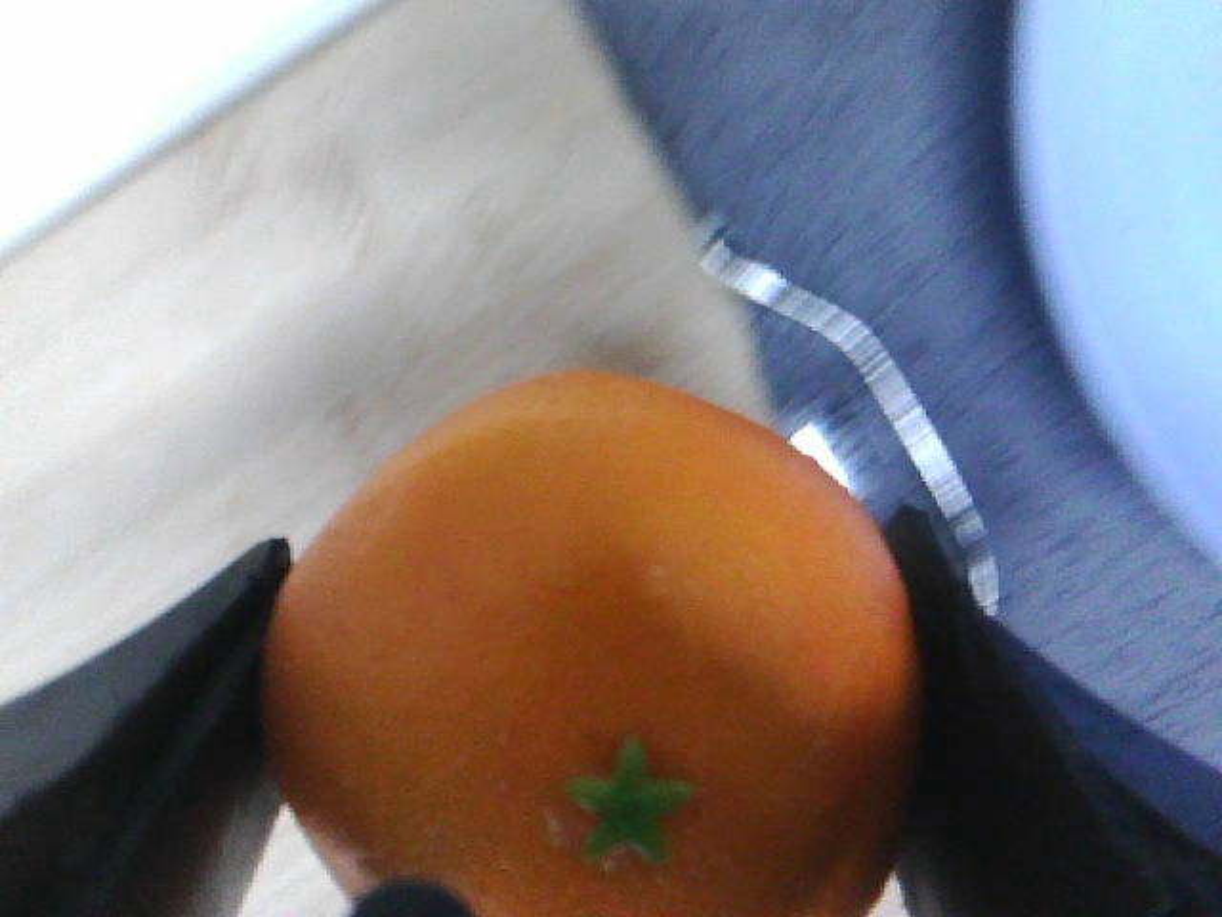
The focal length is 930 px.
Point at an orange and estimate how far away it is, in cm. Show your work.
Position in the image: (600, 568)
Edges: (268, 644), (913, 644)
Size in the image = 913 - 268 = 645 px
True size ≈ 6.4 cm
Distance from the camera = focal length · true size / size in the image = 930 · 6.4 / 645 = 9.2 cm
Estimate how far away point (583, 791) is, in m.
0.078
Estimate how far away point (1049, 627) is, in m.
0.189
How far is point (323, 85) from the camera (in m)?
0.168
